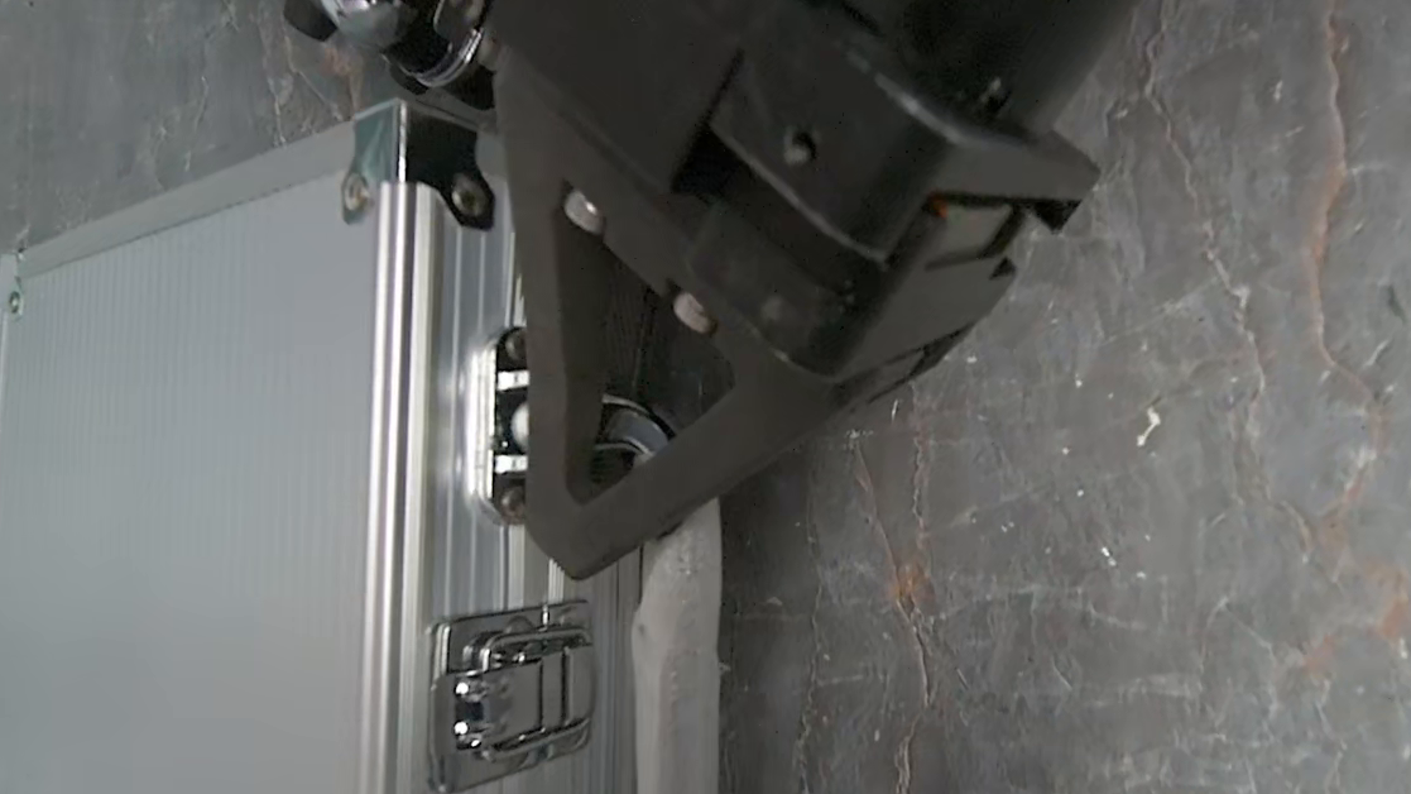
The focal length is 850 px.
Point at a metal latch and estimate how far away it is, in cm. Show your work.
Location: (512, 663)
Endpoints: (433, 706), (594, 686)
Size in pixels = sqrt((594 - 433)^2 + (706 - 686)^2) = 162 px
Physical size ≈ 2.9 cm
Depth = focal length * physical size / size in pixels = 850 * 2.9 / 162 = 15.2 cm
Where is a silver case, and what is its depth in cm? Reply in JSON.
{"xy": [234, 541], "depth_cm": 17.5}
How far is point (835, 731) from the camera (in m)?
0.21
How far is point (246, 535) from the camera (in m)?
0.17
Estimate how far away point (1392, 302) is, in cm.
17.3
